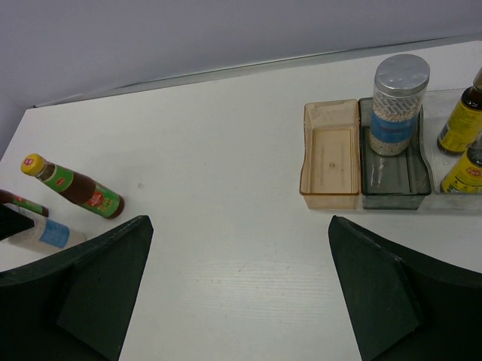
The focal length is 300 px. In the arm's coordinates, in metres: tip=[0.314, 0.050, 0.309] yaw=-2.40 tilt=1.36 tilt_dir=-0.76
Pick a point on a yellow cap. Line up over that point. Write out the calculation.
Yellow cap: pixel (34, 163)
Where the gripper would land: (309, 294)
Error right in the picture ~ -0.353 m
Error up in the picture ~ 0.168 m
Picture right, in the arm's axes = (cos(yaw), sin(yaw)) = (cos(-2.40), sin(-2.40)) = (-0.737, -0.675)
Picture up, in the arm's axes = (-sin(yaw), cos(yaw)) = (0.675, -0.737)
Move = error right * picture right + error up * picture up = -0.353 * (-0.737, -0.675) + 0.168 * (0.675, -0.737) = (0.374, 0.114) m
Goal = tip + move = (0.314, 0.050) + (0.374, 0.114) = (0.688, 0.164) m
Distance to move = sqrt(0.374**2 + 0.114**2) = 0.391 m
Lined up to begin with (within 0.02 m)? 0.391 >= 0.02, so no
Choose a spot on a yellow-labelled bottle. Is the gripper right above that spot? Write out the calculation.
Yellow-labelled bottle: pixel (464, 177)
Where the gripper would land: (309, 294)
Error right in the picture ~ 0.199 m
Error up in the picture ~ 0.113 m
Picture right, in the arm's axes = (cos(yaw), sin(yaw)) = (cos(-2.40), sin(-2.40)) = (-0.737, -0.675)
Picture up, in the arm's axes = (-sin(yaw), cos(yaw)) = (0.675, -0.737)
Move = error right * picture right + error up * picture up = 0.199 * (-0.737, -0.675) + 0.113 * (0.675, -0.737) = (-0.070, -0.218) m
Goal = tip + move = (0.314, 0.050) + (-0.070, -0.218) = (0.244, -0.168) m
Distance to move = sqrt((-0.070)**2 + (-0.218)**2) = 0.229 m
Lined up (within 0.02 m)? 0.229 >= 0.02, so no
